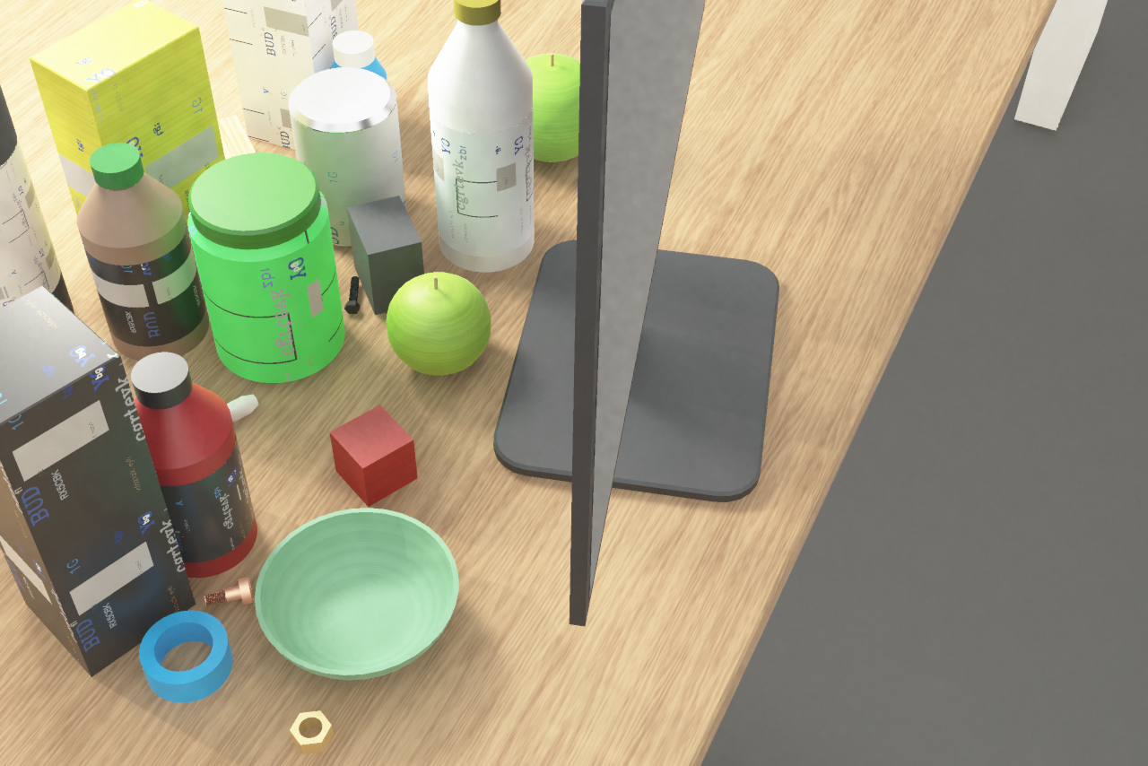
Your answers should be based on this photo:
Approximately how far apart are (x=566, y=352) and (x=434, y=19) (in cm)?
43.1

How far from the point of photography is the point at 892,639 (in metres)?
1.923

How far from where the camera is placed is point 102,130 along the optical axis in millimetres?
926

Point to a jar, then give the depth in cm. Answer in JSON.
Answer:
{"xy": [266, 266], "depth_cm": 88.7}

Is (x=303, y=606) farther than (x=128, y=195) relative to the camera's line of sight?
No

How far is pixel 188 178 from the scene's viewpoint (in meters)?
1.009

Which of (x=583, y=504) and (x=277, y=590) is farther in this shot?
(x=277, y=590)

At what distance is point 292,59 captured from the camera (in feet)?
3.522

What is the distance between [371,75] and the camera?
1020 mm

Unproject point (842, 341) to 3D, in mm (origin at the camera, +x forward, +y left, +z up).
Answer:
(1002, -184, 29)

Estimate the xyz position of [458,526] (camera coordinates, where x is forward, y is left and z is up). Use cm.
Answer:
(88.8, 7.0, -8.8)

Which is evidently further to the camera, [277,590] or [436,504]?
[436,504]

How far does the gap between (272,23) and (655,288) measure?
1.111 feet

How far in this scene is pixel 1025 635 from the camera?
193.1 centimetres

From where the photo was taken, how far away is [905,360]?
2.279 meters

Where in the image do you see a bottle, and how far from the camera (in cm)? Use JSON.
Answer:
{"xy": [141, 257], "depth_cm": 91.4}

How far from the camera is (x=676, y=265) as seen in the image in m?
1.038

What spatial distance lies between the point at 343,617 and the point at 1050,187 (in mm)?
2050

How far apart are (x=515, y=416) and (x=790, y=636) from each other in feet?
3.562
